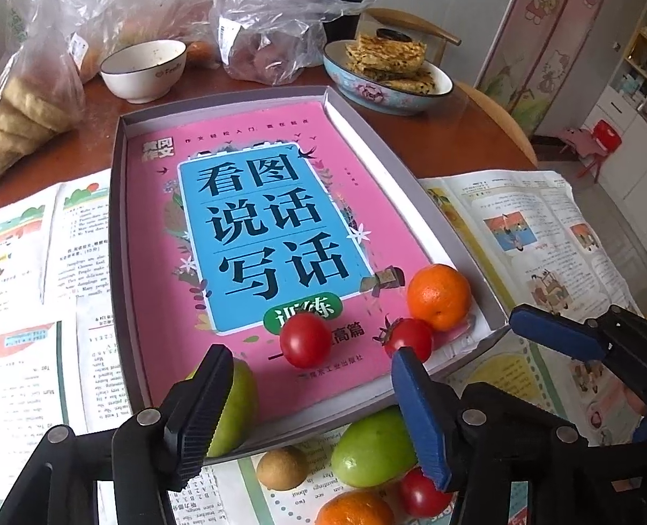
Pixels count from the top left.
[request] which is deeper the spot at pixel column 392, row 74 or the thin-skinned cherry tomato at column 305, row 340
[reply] The spot at pixel column 392, row 74 is the more distant one.
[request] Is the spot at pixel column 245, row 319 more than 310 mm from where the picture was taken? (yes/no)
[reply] No
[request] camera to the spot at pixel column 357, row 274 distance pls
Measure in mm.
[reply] The spot at pixel column 357, row 274 sits about 228 mm away.
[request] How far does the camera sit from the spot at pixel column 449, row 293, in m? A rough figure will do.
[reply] 0.19 m.
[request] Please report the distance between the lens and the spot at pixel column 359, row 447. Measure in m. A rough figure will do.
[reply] 0.14 m.
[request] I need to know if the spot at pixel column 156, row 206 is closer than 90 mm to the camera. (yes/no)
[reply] No
